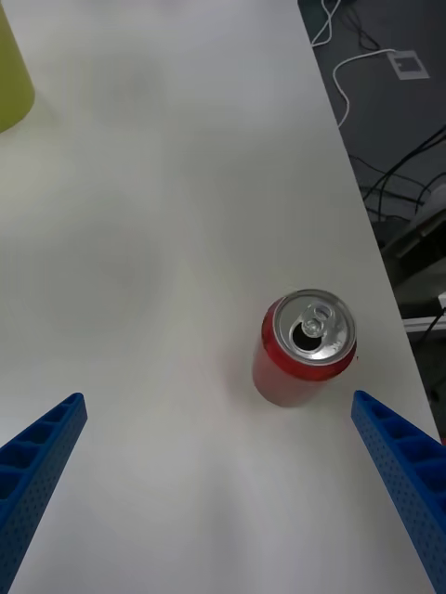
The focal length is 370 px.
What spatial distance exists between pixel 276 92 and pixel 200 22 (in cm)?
22.5

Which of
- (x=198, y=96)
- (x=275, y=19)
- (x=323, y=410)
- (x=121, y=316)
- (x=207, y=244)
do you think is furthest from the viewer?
(x=275, y=19)

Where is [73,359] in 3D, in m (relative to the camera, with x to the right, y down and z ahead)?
(-0.146, 0.060, 0.358)

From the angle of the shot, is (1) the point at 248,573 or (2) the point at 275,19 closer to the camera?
(1) the point at 248,573

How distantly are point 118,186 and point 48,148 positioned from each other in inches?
4.92

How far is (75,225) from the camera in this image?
43.3cm

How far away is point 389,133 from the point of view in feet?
5.327

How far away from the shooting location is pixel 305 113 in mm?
522

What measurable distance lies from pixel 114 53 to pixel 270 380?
23.44 inches

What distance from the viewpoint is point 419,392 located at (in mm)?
345

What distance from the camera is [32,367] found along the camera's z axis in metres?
0.355

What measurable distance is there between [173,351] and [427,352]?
798 millimetres

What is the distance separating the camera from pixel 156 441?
325mm

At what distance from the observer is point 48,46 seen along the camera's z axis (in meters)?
0.597

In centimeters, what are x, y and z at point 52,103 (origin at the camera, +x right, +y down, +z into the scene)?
(-24.9, -28.9, 53.3)

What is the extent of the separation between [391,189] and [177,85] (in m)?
1.211

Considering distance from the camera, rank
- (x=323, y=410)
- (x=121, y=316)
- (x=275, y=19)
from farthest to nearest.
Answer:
(x=275, y=19) > (x=121, y=316) > (x=323, y=410)

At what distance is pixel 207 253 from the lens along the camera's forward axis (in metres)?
0.414

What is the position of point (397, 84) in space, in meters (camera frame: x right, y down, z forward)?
(0.858, -1.049, 1.768)

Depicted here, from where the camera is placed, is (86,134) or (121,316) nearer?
(121,316)

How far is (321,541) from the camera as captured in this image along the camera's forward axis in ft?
0.957

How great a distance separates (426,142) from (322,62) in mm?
699

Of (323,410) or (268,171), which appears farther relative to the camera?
(268,171)
